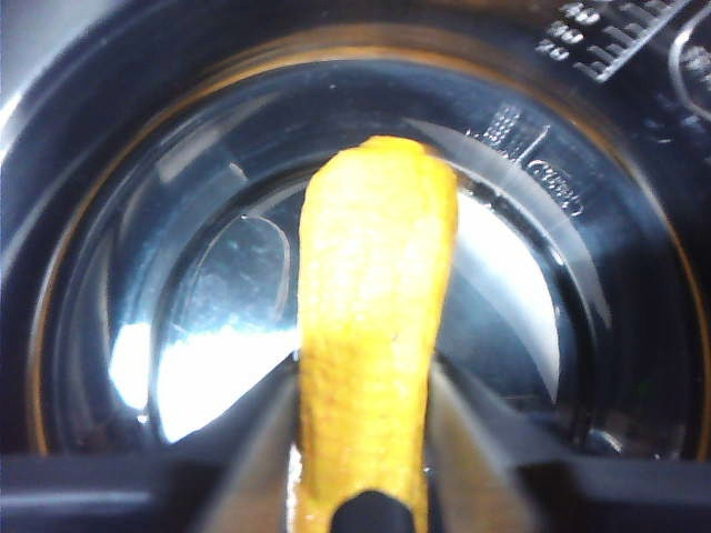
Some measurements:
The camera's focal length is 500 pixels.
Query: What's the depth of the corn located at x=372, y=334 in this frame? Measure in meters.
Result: Around 0.103 meters.
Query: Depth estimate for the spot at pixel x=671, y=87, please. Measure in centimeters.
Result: The spot at pixel x=671, y=87 sits about 11.4 centimeters away.
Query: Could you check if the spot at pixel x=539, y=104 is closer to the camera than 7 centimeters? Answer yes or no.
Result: No.
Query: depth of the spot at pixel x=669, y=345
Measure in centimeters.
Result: It's roughly 15.9 centimeters from the lens.
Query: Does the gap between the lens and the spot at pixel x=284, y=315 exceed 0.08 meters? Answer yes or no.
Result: Yes.
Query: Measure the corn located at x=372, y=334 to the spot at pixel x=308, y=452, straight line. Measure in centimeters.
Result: The distance is about 3.0 centimeters.
